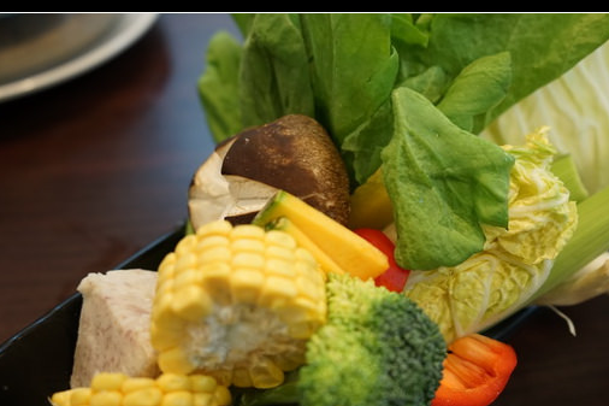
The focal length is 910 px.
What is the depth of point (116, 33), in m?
0.468
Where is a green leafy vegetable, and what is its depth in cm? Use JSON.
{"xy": [373, 118], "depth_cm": 29.6}
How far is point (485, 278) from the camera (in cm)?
28.5
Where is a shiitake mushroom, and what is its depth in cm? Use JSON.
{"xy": [270, 172], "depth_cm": 28.1}
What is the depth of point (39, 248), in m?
0.378
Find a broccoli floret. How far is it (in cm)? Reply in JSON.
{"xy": [371, 369], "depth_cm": 23.9}
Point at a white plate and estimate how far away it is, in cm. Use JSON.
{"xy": [59, 48], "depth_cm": 44.4}
